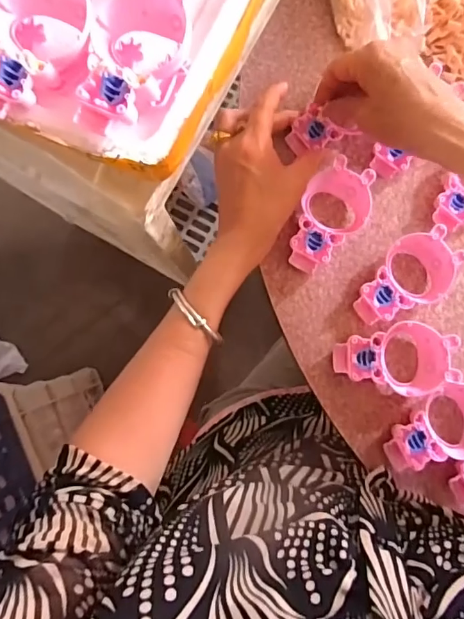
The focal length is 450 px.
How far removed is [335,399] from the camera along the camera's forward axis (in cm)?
39.6

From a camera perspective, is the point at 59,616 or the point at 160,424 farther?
the point at 160,424

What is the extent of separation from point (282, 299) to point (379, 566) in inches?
8.22

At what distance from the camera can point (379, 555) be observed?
260 mm

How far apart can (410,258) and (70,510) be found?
329 mm

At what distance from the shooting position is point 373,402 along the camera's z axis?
39.6cm

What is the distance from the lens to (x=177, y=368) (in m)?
0.363

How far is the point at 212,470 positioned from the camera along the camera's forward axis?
0.473 metres

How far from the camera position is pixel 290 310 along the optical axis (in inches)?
15.68

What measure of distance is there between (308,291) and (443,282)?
118 millimetres

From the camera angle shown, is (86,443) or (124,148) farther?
(86,443)

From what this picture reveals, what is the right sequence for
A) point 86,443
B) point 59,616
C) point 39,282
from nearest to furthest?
point 59,616, point 86,443, point 39,282

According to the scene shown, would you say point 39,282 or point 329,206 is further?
point 39,282

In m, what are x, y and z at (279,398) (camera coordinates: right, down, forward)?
(0.059, 0.106, 0.563)

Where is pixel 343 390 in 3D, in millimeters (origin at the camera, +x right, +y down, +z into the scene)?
(98, 69, 397)

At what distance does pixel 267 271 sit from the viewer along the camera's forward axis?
40.2 cm

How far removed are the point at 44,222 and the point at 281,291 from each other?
0.944 metres

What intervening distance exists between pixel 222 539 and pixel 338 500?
97 mm

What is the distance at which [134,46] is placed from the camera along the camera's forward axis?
11.23 inches

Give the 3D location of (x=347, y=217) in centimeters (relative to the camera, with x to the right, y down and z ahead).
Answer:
(10.7, -8.5, 40.2)

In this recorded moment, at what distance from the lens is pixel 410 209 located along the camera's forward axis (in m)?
0.400

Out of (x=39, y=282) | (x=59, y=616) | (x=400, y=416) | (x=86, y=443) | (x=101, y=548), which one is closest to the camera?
(x=59, y=616)

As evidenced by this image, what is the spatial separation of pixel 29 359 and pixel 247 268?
96.0cm
